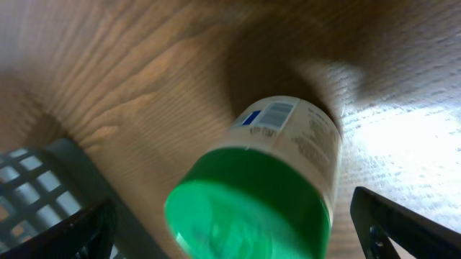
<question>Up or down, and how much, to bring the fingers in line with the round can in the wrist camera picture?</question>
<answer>Move 0.018 m up.</answer>
